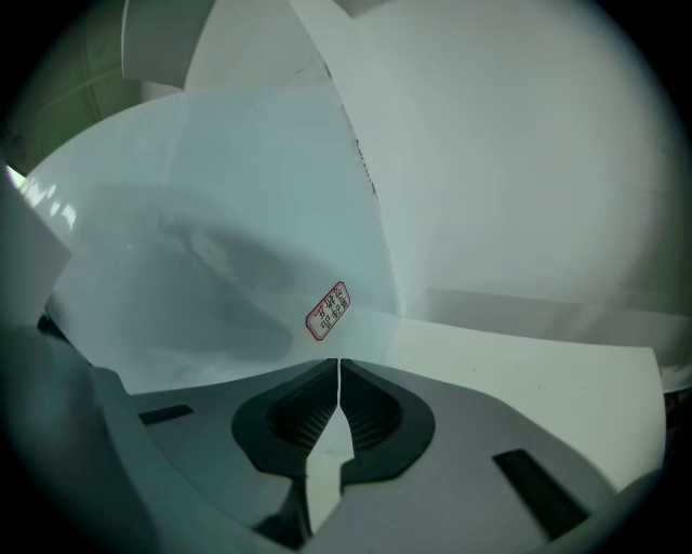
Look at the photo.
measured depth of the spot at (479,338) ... 20 cm
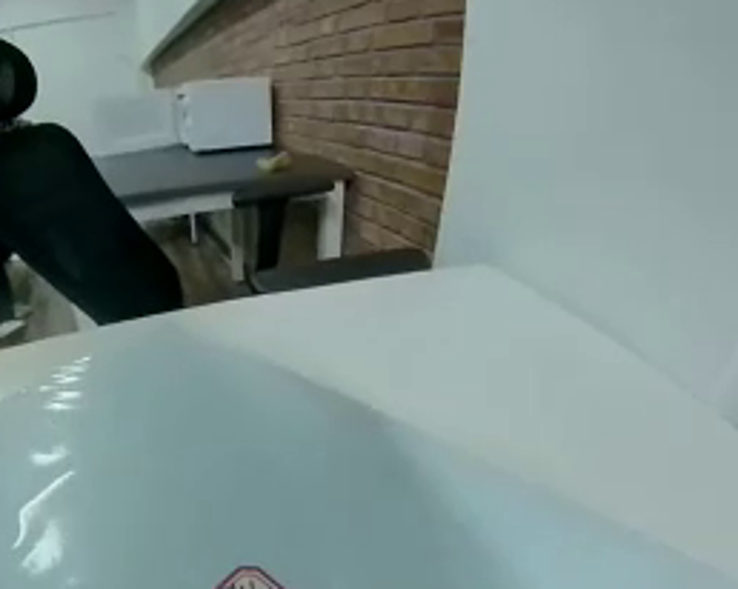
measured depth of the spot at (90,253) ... 65 cm
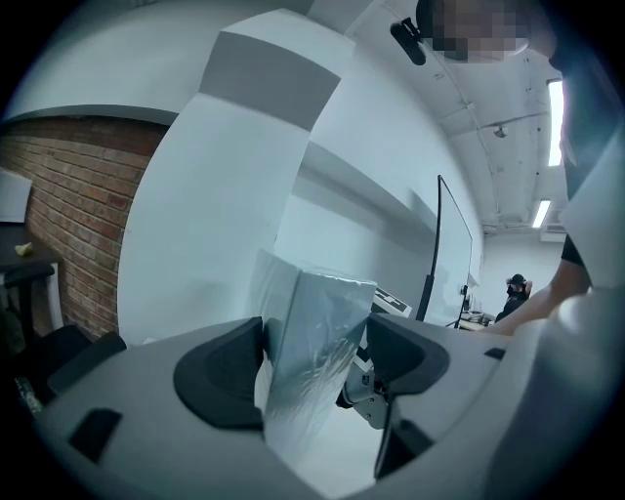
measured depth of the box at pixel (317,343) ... 6 cm
